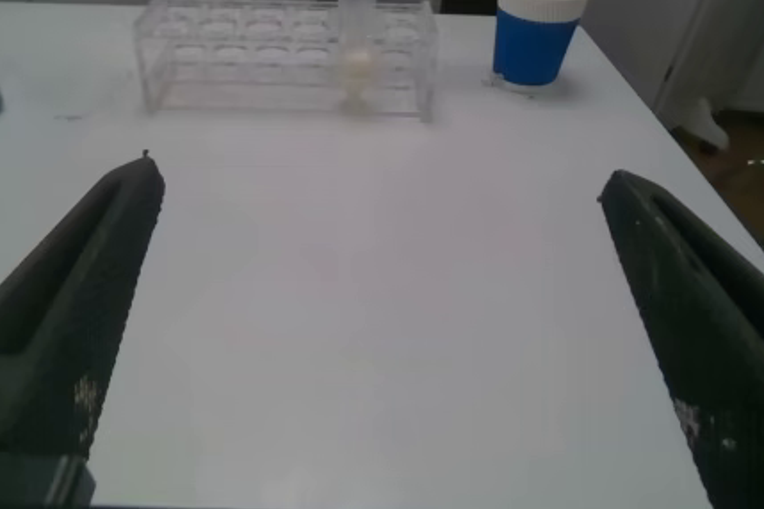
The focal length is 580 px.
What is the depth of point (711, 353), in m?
0.084
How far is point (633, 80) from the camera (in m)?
1.610
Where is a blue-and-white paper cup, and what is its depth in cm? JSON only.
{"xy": [538, 16], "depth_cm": 47.7}
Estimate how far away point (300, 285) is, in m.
0.339
